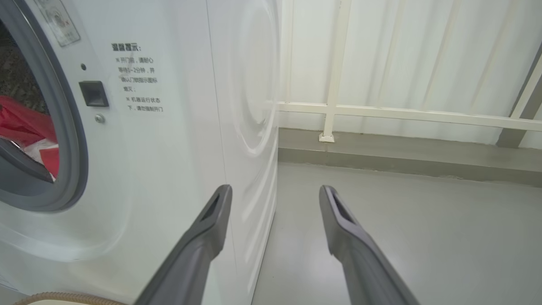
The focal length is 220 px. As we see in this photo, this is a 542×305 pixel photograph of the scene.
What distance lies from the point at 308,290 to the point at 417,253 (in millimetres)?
334

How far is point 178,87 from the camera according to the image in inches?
5.76

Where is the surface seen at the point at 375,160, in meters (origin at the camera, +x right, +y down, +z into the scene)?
(0.448, 0.033, 0.951)

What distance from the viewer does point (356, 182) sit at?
0.892m

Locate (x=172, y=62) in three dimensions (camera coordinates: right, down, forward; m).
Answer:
(-0.064, -0.058, 0.139)

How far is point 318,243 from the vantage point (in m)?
0.613

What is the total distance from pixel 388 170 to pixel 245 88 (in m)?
0.898

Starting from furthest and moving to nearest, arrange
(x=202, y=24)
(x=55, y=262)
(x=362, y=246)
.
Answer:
(x=55, y=262) → (x=202, y=24) → (x=362, y=246)

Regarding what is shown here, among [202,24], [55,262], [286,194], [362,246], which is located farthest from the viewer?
[286,194]

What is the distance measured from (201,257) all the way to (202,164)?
12.2cm

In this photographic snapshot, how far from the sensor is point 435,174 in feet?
3.118

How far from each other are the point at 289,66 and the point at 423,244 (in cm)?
80.1

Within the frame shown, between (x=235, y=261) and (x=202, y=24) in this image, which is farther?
(x=235, y=261)

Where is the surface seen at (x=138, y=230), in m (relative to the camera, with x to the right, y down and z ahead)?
(-0.140, 0.083, 0.225)

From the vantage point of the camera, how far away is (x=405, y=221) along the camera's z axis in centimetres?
70.0

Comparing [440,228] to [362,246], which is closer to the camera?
[362,246]

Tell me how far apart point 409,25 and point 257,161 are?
0.888 m

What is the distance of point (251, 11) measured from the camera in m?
0.264

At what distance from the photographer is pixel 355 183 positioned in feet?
2.909

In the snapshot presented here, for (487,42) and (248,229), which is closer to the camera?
(248,229)

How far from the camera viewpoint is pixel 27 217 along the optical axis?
297mm

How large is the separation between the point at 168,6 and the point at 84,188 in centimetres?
23.3

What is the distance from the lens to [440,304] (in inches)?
18.41
